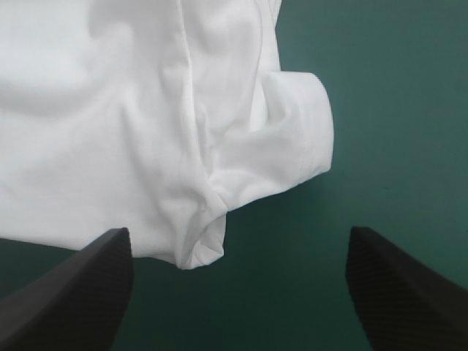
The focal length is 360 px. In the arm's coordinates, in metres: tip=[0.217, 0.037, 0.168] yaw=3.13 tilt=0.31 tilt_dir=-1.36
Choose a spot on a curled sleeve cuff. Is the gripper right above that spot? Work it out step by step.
Curled sleeve cuff: pixel (296, 123)
Spot straight below the gripper: (245, 202)
Offset right in the picture ≈ 0.025 m
Offset up in the picture ≈ 0.046 m
Picture right, in the arm's axes = (cos(yaw), sin(yaw)) = (cos(3.13), sin(3.13)) = (-1.000, 0.012)
Picture up, in the arm's axes = (-sin(yaw), cos(yaw)) = (-0.012, -1.000)
Move = offset right × picture right + offset up × picture up = 0.025 × (-1.000, 0.012) + 0.046 × (-0.012, -1.000) = (-0.026, -0.046) m
Goal = tip + move = (0.217, 0.037) + (-0.026, -0.046) = (0.191, -0.009) m
Length of the move = √((-0.026)² + (-0.046)²) = 0.053 m
Lined up (within 0.02 m)? 0.053 ≥ 0.02, so no
